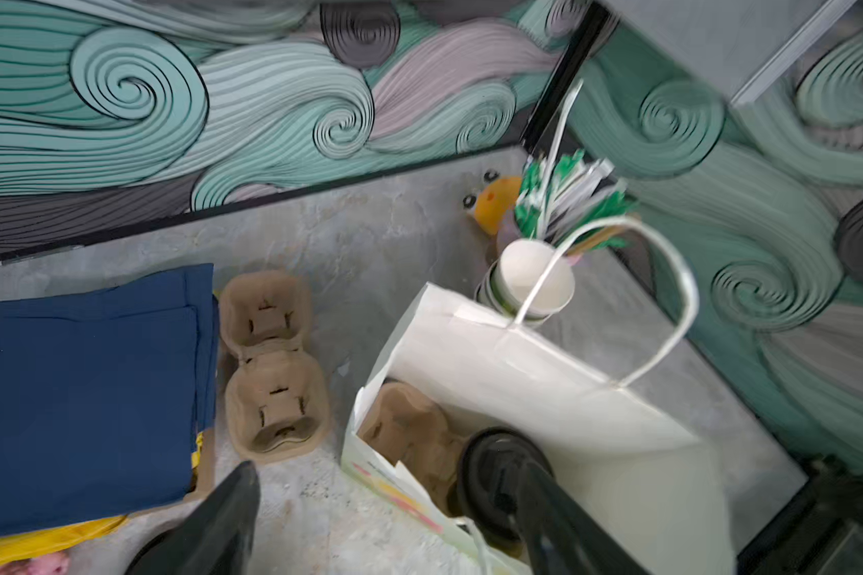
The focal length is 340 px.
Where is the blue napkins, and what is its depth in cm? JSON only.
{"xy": [81, 387], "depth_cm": 36.3}
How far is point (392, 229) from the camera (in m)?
0.616
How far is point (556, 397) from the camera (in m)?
0.271
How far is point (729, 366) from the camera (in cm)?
60.7
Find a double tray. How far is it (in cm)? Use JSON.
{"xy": [272, 366], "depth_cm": 40.2}
